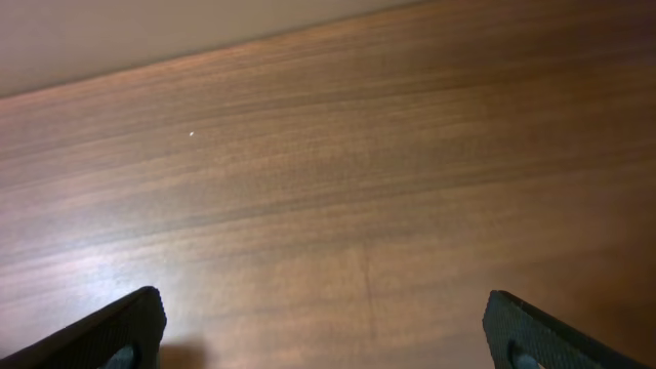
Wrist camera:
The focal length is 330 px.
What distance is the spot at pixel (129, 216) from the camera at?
approx. 38.0 centimetres
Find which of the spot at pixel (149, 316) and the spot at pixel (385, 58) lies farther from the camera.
the spot at pixel (385, 58)
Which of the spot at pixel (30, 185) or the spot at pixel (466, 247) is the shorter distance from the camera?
the spot at pixel (466, 247)
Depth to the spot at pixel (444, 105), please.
approx. 38.7 centimetres
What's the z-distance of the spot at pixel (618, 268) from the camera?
approx. 31.8 centimetres
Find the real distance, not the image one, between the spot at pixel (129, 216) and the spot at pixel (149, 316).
approx. 34.2 centimetres
